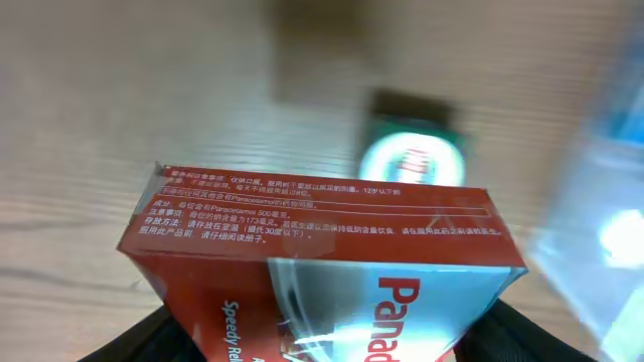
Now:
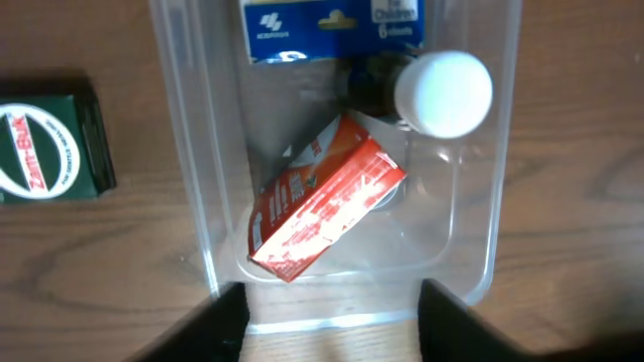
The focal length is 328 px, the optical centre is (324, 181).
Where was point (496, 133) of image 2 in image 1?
out of view
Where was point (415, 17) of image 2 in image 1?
out of view
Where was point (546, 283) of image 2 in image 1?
out of view
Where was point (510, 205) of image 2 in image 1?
out of view
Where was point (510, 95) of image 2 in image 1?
out of view
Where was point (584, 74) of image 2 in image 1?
out of view
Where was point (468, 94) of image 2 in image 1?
out of view
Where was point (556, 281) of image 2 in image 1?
out of view
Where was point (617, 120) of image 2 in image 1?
out of view
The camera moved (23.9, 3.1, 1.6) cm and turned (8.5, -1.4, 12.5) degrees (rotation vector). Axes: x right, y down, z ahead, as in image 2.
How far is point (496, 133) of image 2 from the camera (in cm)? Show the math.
Match in image 1: out of view, so can't triangulate
Depth by eye ≈ 23.7 cm
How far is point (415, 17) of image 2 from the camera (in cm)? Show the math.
Match in image 1: out of view, so can't triangulate
Depth by eye ≈ 17.8 cm
